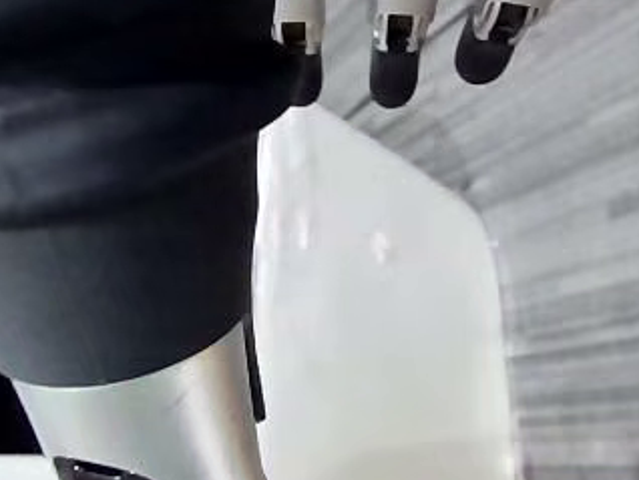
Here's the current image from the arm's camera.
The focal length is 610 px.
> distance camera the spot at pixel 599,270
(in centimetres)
About 75.0 centimetres.
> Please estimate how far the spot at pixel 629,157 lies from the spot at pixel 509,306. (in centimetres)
About 24.1 centimetres.
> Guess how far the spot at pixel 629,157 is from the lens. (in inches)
About 29.4 inches.
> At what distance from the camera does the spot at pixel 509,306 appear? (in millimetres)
About 845 millimetres.
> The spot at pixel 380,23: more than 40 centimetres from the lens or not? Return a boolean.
False
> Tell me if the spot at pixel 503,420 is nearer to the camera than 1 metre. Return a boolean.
True
